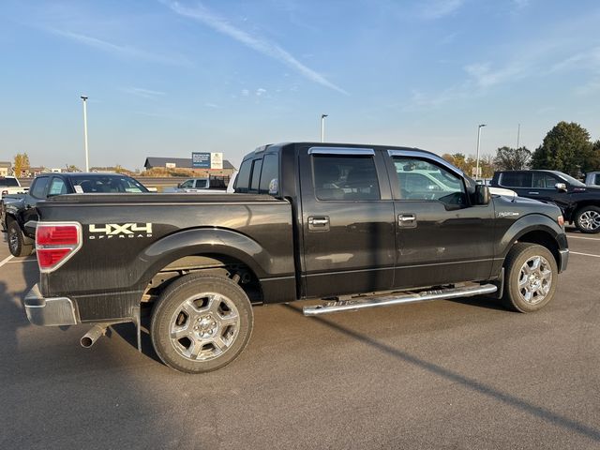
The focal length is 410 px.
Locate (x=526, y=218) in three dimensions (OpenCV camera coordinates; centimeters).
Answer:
(263, -7, 476)

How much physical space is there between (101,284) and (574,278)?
6.78 metres

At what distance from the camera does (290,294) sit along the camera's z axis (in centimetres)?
379

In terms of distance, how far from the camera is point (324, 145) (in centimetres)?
403

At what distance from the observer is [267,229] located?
3.60 meters

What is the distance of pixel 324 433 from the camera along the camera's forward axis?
2.63 metres

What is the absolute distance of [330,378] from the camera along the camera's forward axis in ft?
11.0

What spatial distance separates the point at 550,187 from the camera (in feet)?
42.0

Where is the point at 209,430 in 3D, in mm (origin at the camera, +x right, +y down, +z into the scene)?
(-590, 1343, 2672)

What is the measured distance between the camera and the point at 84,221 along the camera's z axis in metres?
3.07

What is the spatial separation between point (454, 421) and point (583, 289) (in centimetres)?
440

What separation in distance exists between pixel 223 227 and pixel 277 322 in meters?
1.67

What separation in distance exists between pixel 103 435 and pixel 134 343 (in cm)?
150

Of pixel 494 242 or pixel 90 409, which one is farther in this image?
pixel 494 242

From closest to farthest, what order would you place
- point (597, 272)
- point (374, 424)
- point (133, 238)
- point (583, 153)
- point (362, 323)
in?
point (374, 424), point (133, 238), point (362, 323), point (597, 272), point (583, 153)

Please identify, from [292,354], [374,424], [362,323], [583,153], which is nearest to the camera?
[374,424]

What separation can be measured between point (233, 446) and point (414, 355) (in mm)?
1910

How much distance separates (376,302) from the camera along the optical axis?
404cm

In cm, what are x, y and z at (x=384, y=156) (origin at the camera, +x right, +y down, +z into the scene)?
(87, -71, 421)

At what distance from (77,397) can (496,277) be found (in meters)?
4.30

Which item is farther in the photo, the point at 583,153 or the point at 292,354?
the point at 583,153

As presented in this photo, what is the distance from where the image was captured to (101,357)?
374 centimetres

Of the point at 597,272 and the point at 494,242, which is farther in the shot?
the point at 597,272
